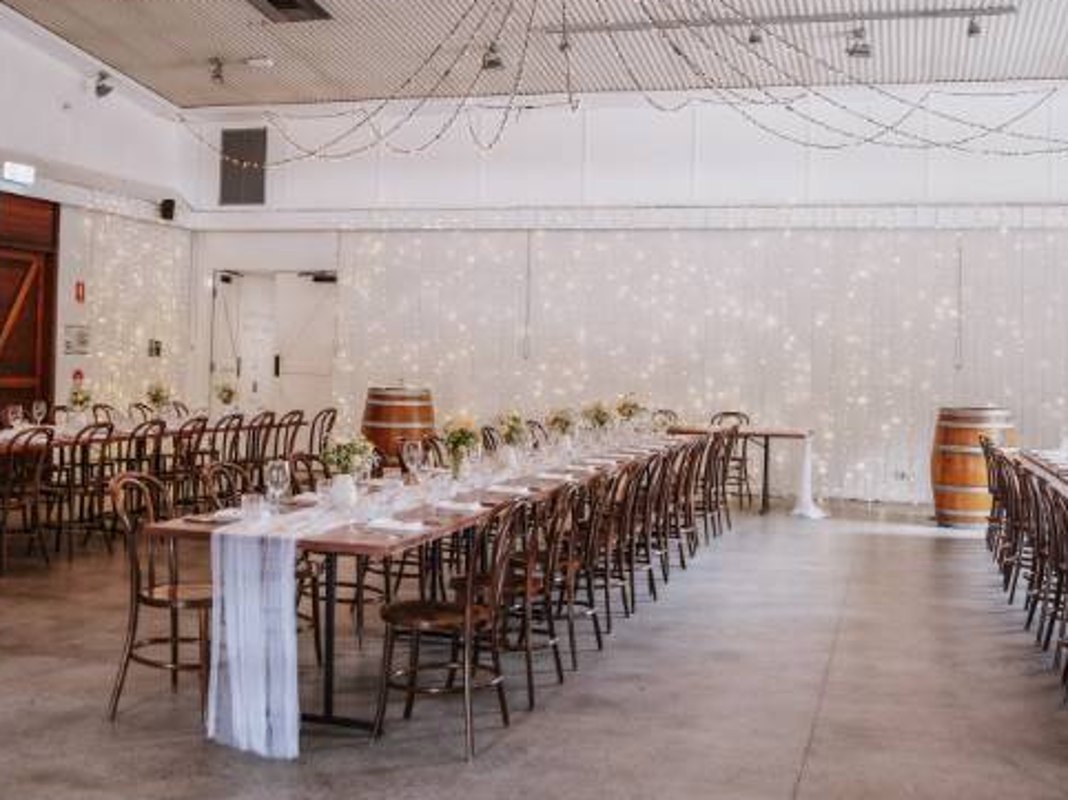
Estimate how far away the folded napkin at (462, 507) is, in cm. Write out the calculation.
Endpoints: (433, 505), (483, 508)
Actual span ≈ 22.4 cm
Span in the image = √((483 - 433)² + (508 - 505)²) = 50 px
Focal length ≈ 1160 px
Depth = focal length · actual span / span in the image = 1160 · 22.4 / 50 = 519.7 cm
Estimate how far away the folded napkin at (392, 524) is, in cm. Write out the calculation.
Endpoints: (366, 521), (425, 528)
Actual span ≈ 23.4 cm
Span in the image = √((425 - 366)² + (528 - 521)²) = 59 px
Depth = focal length · actual span / span in the image = 1160 · 23.4 / 59 = 460.1 cm
